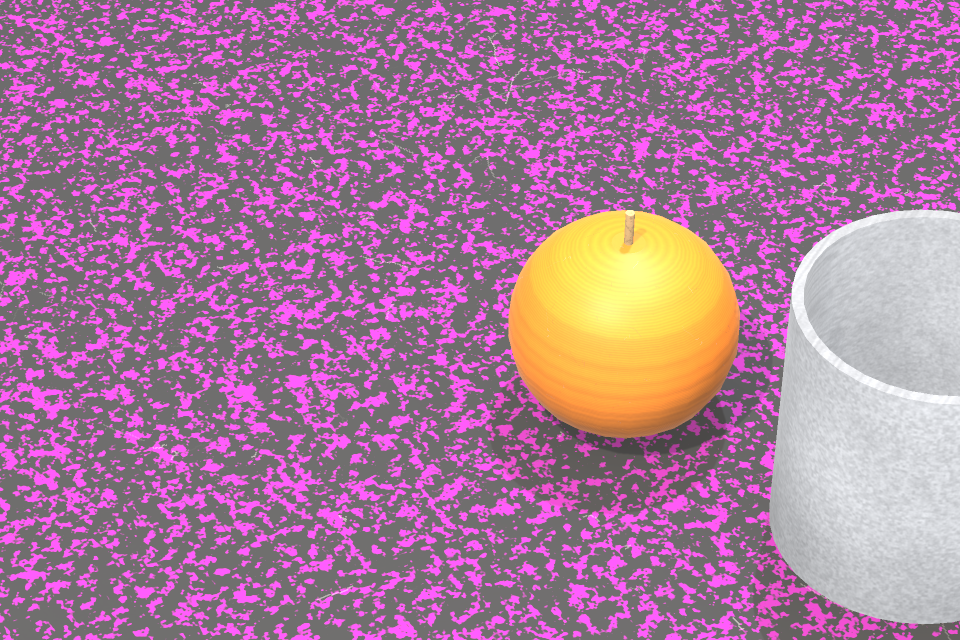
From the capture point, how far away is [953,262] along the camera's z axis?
2.704 feet

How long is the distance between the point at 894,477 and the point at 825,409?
0.078ft

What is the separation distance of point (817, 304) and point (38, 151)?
26.5 cm

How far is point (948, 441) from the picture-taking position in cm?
77.0

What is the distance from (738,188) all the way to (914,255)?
0.425 feet

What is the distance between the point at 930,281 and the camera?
830 millimetres

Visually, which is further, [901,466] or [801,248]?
[801,248]

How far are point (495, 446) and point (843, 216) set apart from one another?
14.4 centimetres

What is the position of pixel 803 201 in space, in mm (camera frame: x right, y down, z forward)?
(97, -35, 942)

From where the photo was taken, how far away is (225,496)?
0.84 meters

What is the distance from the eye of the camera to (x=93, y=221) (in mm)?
931

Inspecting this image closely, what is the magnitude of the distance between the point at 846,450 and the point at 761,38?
251 millimetres

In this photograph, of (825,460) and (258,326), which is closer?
(825,460)

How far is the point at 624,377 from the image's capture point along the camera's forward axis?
2.716ft

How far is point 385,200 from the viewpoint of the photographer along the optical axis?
37.01 inches

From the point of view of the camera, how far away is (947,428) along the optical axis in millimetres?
768

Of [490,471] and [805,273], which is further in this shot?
[490,471]

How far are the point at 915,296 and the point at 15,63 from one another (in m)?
0.31

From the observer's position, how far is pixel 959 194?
0.95 meters

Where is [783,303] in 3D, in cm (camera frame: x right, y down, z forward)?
(8.7, -0.5, 90.7)

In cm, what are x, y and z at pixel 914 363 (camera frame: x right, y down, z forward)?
(11.7, 1.2, 84.9)

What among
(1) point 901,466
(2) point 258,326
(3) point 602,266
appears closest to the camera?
(1) point 901,466

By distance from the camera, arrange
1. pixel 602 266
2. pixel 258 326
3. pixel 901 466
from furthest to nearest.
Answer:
pixel 258 326
pixel 602 266
pixel 901 466
